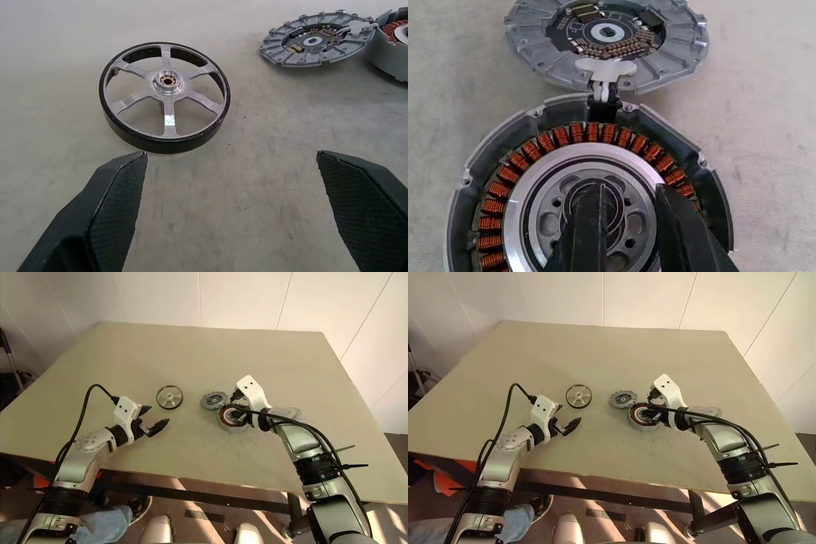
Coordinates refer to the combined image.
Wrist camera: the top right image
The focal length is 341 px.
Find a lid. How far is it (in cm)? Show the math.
Location: (666, 46)
Opposite edges: (505, 27), (708, 37)
Apparent size = sqrt((708 - 505)**2 + (37 - 27)**2) = 203 px
Actual size ~ 8.9 cm
Depth = focal length * actual size / apparent size = 341 * 8.9 / 203 = 15.0 cm
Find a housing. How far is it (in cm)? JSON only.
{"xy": [471, 197], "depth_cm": 11.4}
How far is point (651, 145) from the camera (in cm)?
12.7
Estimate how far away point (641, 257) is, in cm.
10.6
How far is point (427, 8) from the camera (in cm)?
17.1
